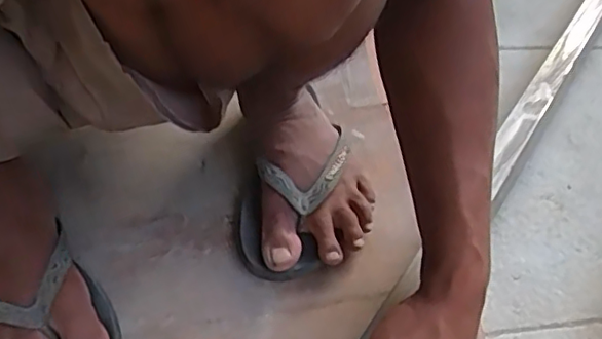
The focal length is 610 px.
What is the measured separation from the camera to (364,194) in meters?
0.551

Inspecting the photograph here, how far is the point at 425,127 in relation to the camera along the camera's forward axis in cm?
42.1

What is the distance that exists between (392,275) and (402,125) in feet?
0.443

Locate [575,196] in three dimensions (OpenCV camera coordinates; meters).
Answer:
(0.284, 0.027, 0.604)

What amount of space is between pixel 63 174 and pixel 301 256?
0.833 feet

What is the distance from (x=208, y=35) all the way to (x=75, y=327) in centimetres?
28.1

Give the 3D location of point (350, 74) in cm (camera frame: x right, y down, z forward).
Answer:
(5.8, -10.7, 70.3)

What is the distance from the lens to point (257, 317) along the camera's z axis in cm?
50.4

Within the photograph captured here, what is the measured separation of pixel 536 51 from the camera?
0.779 meters

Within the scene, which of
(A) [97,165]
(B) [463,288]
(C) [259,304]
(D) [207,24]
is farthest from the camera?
(A) [97,165]

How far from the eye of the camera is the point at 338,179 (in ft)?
1.793

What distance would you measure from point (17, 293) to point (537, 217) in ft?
1.500

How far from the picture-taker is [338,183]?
54.7cm

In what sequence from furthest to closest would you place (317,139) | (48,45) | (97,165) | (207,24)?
(97,165), (317,139), (48,45), (207,24)

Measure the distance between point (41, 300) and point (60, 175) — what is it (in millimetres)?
167

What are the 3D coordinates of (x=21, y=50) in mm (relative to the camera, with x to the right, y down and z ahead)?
(-181, -77, 433)

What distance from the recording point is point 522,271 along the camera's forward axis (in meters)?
0.531

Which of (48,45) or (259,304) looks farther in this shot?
(259,304)

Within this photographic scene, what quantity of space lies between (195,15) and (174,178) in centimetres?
35.7

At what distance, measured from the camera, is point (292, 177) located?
21.07 inches

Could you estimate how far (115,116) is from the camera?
18.62 inches

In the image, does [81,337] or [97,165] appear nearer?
[81,337]

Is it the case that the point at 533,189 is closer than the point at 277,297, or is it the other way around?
the point at 277,297
